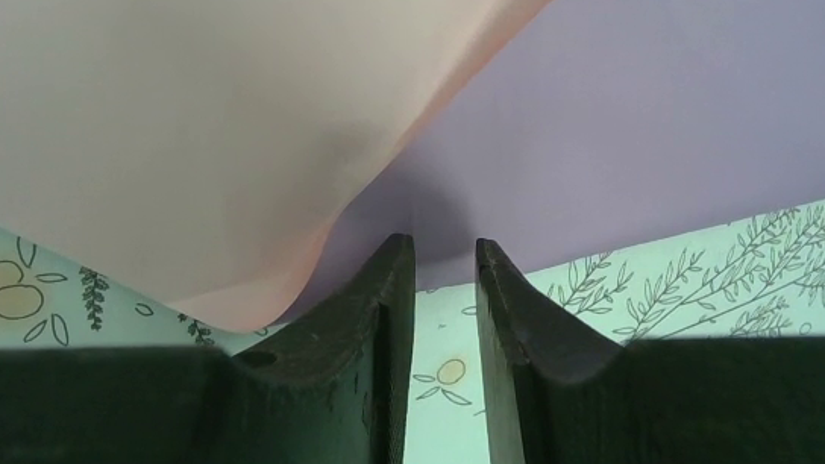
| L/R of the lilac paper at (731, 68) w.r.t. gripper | right |
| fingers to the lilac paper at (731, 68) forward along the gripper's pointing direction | 6.1 centimeters |
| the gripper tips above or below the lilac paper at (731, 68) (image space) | below |
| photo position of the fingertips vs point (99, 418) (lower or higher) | higher |
